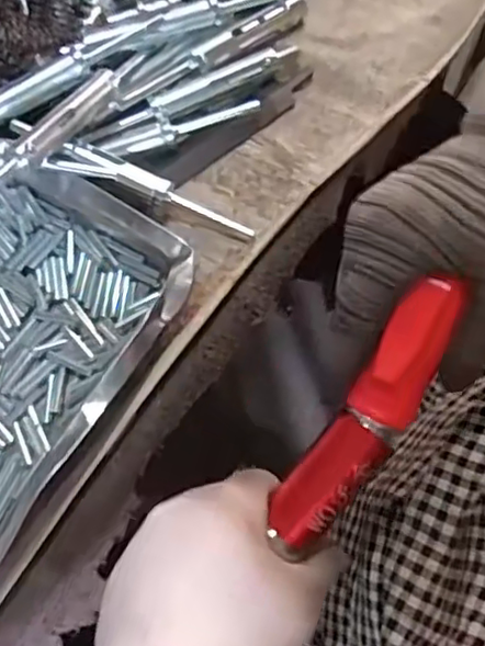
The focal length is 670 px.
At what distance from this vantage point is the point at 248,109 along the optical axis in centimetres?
42.5

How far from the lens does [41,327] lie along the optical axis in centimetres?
39.1

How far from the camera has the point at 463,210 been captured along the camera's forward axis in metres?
0.250

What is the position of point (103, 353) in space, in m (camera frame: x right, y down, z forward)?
(-0.078, 0.018, 0.379)

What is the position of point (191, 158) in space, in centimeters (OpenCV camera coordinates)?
(-3.2, -10.3, 43.2)

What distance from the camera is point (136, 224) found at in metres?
0.380

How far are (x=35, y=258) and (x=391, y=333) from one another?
0.235 m

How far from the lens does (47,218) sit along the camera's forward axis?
1.355ft

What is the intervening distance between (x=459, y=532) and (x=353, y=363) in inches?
4.01

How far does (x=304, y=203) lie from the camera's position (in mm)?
408

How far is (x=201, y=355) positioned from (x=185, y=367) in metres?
0.011

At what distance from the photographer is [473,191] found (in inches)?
9.94

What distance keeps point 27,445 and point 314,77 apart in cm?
29.4

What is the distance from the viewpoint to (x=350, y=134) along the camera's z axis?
0.429m

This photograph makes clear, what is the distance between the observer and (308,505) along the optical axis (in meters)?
0.282

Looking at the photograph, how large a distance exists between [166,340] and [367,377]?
0.143 metres

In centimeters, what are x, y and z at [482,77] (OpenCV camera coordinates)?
(30.0, -30.5, 84.5)
